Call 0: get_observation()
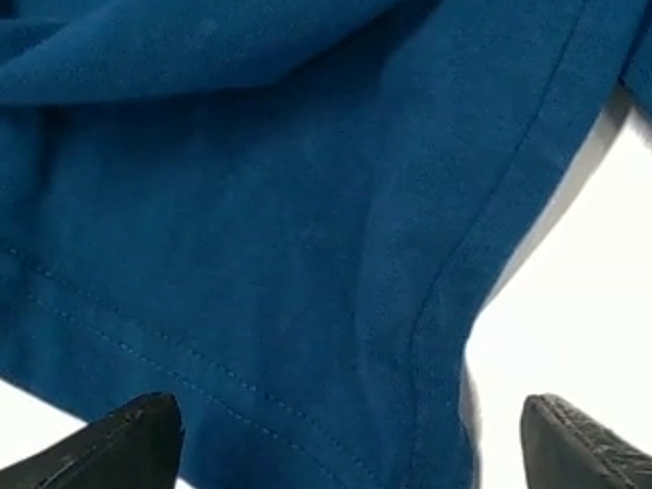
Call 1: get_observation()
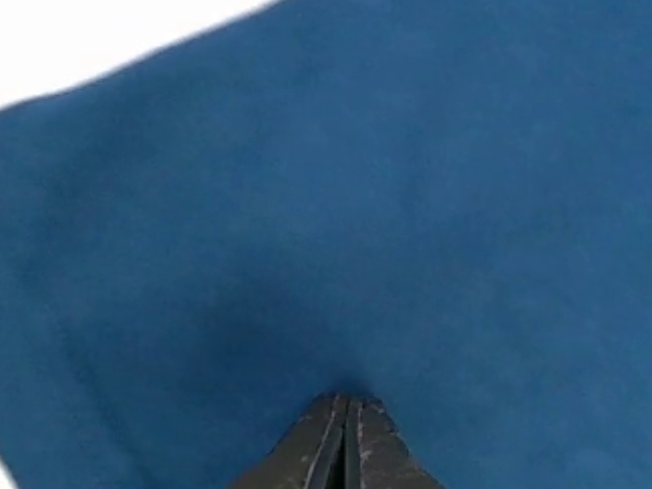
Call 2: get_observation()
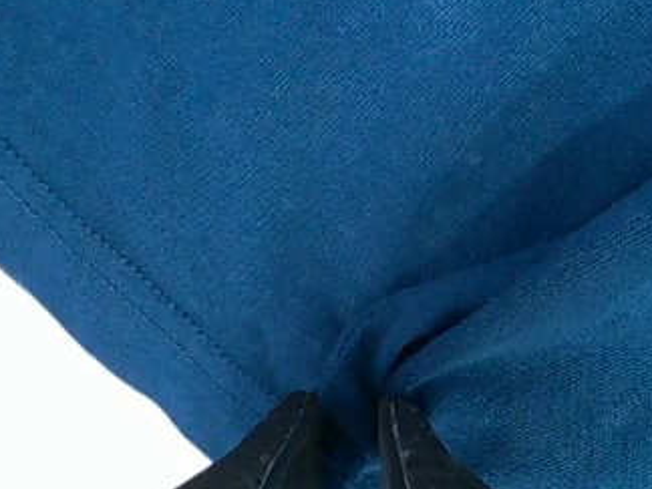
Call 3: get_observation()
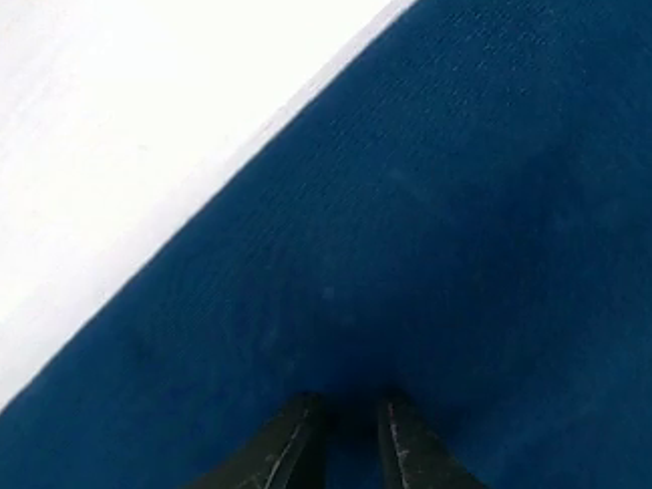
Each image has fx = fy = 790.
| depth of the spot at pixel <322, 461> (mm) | 148 |
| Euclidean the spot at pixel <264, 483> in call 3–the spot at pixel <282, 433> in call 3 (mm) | 21 |
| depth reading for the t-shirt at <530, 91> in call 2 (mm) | 118 |
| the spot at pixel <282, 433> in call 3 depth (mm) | 116 |
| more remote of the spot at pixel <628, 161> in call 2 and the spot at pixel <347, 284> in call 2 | spot at pixel <347, 284> in call 2 |
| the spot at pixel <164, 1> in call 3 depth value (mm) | 145 |
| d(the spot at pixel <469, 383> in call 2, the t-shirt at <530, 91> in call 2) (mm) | 53 |
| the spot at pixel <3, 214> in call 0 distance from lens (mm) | 181 |
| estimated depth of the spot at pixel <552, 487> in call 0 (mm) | 120 |
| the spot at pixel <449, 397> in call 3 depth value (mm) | 150 |
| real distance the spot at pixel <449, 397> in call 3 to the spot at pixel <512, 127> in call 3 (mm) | 52 |
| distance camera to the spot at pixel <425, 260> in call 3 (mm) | 143 |
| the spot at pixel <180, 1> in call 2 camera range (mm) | 131 |
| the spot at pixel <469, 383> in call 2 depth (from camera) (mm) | 140 |
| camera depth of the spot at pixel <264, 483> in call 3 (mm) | 95 |
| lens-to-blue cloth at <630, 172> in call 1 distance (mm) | 137 |
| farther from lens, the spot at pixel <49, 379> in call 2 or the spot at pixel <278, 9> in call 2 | spot at pixel <49, 379> in call 2 |
